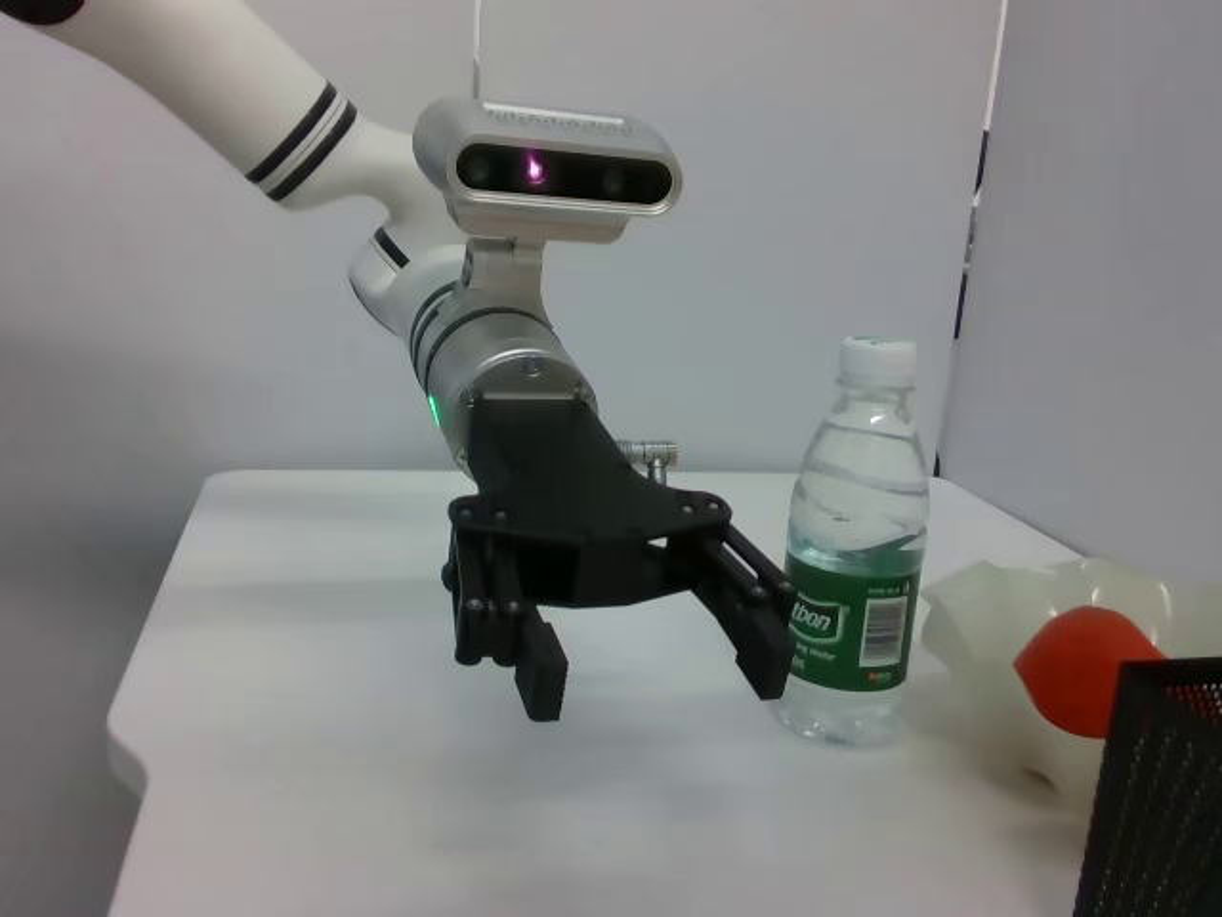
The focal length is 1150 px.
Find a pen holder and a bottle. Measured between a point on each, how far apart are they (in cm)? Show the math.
Pen holder: pixel (1156, 803), depth ~ 33.5 cm
Bottle: pixel (854, 575), depth ~ 49.4 cm
Offset across the image ~ 7.3 cm
Depth offset = 49.4 - 33.5 = 15.9 cm
Straight-line distance = sqrt(offset across the image**2 + depth offset**2) = sqrt(7.3**2 + 15.9**2) = 17.5 cm
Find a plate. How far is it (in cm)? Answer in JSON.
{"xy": [984, 621], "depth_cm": 57.2}
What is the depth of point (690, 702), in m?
0.552
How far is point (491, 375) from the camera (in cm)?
43.5
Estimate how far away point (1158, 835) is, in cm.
33.4
